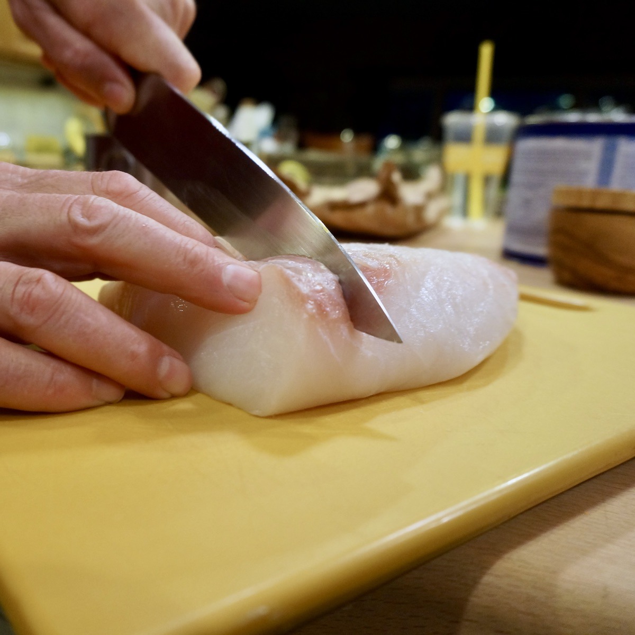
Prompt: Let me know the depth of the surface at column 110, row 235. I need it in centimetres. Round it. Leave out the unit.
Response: 22

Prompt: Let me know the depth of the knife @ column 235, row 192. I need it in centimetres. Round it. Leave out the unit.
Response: 27

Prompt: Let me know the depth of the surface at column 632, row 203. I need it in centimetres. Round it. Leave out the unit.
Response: 39

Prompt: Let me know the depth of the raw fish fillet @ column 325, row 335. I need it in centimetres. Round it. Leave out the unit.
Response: 23

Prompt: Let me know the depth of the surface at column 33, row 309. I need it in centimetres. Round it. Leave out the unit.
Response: 22

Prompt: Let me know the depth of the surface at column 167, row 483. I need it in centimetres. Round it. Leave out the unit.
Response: 20

